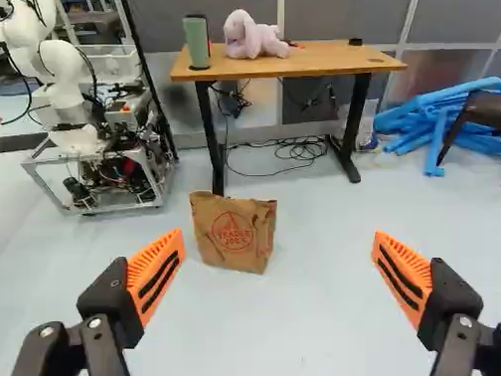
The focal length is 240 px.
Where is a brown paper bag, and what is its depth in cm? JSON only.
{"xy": [235, 232], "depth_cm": 101.8}
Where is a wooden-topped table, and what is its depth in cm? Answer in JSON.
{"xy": [324, 60], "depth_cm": 113.8}
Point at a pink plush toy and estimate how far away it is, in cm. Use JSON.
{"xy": [253, 37], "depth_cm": 107.5}
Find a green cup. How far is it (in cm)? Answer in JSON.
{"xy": [197, 41], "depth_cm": 98.0}
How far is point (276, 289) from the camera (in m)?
1.012
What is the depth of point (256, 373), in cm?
79.5
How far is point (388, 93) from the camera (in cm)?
185.1
